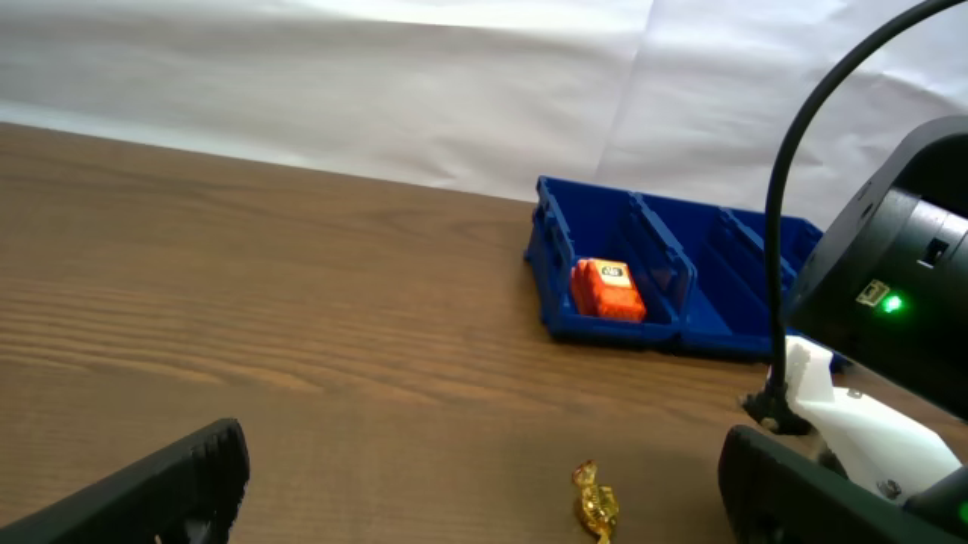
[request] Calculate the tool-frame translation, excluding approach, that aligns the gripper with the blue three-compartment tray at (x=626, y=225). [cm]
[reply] 12.4 right, 9.7 down
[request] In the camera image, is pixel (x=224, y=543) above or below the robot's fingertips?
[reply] below
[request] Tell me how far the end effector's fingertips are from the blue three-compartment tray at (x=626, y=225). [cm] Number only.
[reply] 41.3
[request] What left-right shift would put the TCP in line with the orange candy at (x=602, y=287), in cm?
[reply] 8.5 right
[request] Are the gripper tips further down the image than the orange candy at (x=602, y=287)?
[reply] yep
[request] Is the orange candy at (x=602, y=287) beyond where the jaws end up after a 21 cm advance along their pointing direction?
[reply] yep
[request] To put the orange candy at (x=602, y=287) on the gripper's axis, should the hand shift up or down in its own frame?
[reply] down
